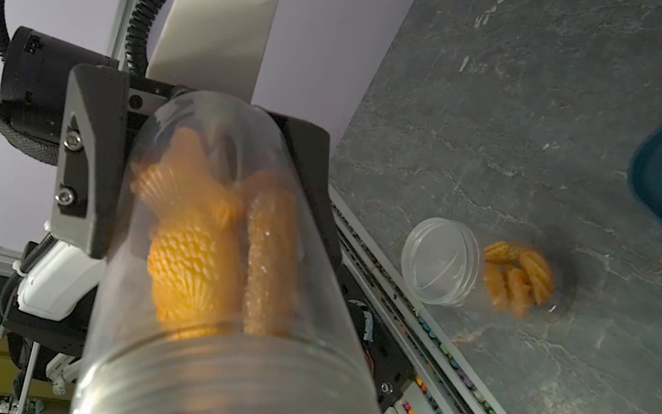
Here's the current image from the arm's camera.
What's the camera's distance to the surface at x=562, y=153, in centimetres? It's 45.4 cm away.
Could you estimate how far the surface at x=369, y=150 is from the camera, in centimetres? Roughly 68.0 cm.
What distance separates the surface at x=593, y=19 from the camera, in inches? I'd estimate 18.4 in.
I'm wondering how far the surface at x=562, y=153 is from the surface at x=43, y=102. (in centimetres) They're about 43.1 cm apart.
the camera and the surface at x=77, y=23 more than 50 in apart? No.
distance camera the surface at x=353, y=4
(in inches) About 26.7 in.
